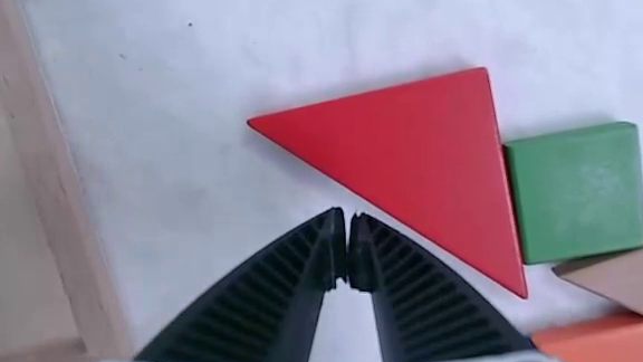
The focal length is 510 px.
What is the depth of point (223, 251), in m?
0.167
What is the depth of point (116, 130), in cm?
16.1
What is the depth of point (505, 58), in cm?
15.3
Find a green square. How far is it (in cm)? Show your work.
Location: (577, 191)
Edge pixels: (514, 203), (642, 182)
Size in the image = √((642 - 514)² + (203 - 182)²) = 130 px
Real size ≈ 3.7 cm
Depth = focal length · real size / size in the image = 510 · 3.7 / 130 = 14.5 cm
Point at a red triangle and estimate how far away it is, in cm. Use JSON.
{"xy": [413, 164], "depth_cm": 15.2}
